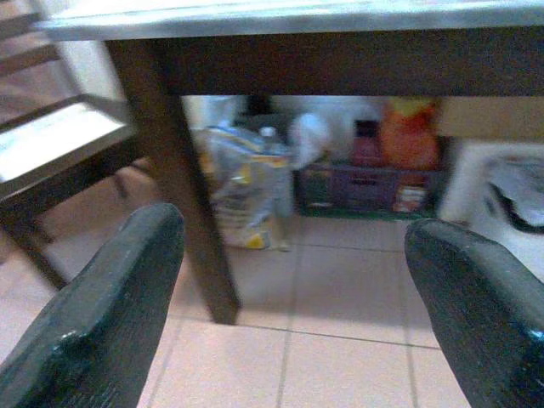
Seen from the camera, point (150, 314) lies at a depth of 3 inches.
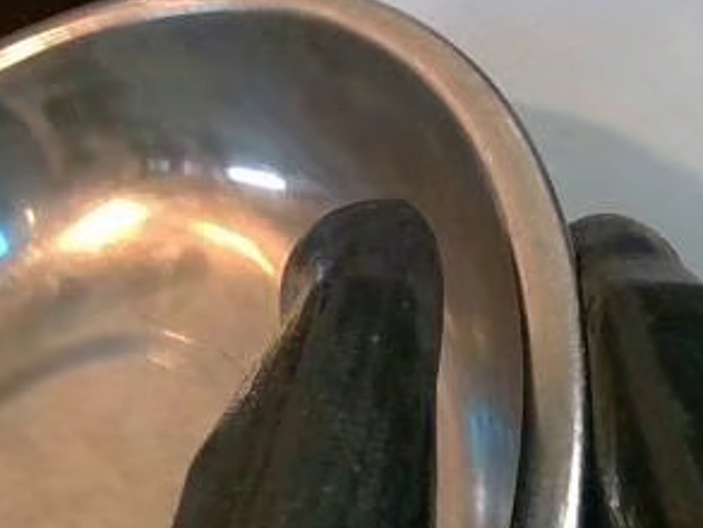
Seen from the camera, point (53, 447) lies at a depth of 6 inches.
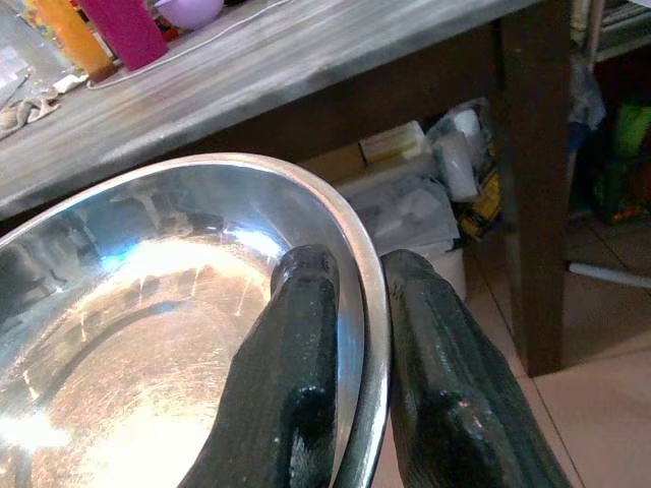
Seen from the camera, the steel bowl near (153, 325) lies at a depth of 6 inches.
